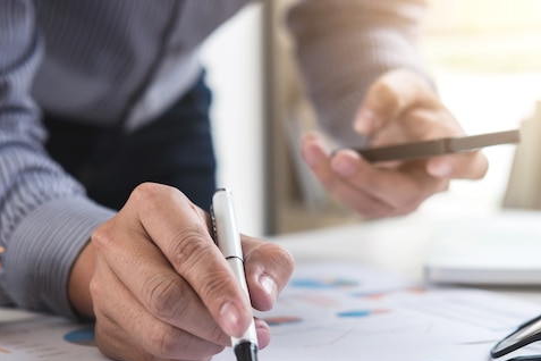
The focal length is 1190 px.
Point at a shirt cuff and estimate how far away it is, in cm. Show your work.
Position in the image: (49, 252)
Opposite edges: (18, 305), (81, 198)
Size in the image = √((81 - 18)² + (305 - 198)²) = 124 px
Real size ≈ 7.9 cm
Depth = focal length × real size / size in the image = 1190 × 7.9 / 124 = 75.8 cm
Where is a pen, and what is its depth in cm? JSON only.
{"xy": [237, 266], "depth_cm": 62.2}
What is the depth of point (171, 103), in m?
1.09
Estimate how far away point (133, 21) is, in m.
0.98
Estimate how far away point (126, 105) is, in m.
1.04
